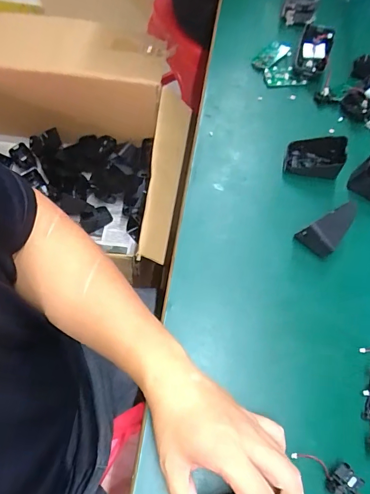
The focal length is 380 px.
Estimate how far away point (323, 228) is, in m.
0.42
